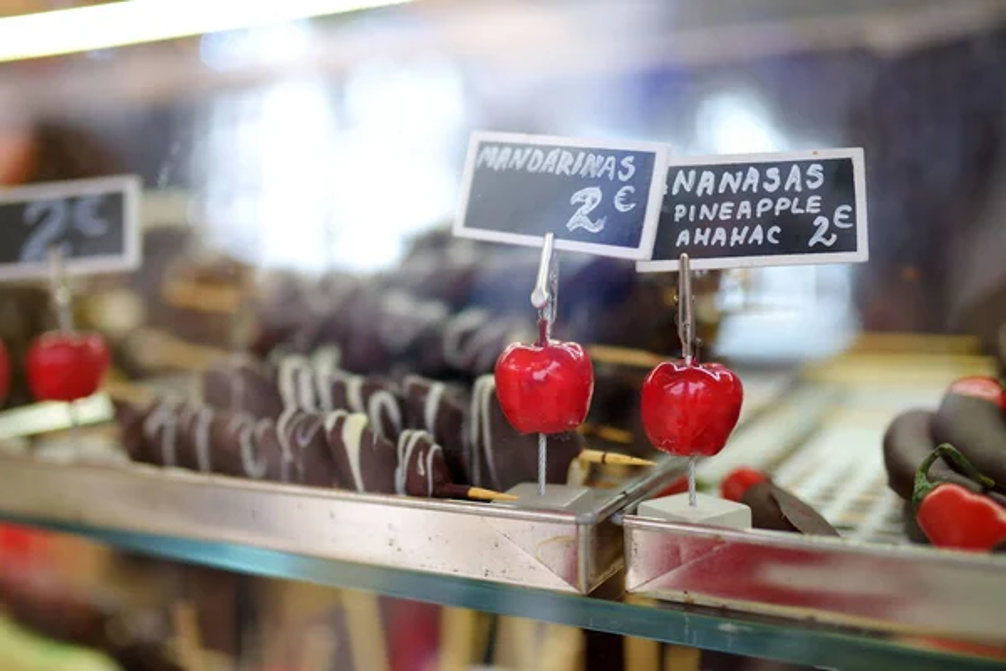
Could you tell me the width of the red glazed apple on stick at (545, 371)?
roughly 0.03 m

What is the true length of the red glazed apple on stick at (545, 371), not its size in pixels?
roughly 0.09 m

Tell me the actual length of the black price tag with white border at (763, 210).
roughly 0.07 m

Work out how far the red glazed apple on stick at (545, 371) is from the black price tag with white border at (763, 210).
roughly 0.10 m

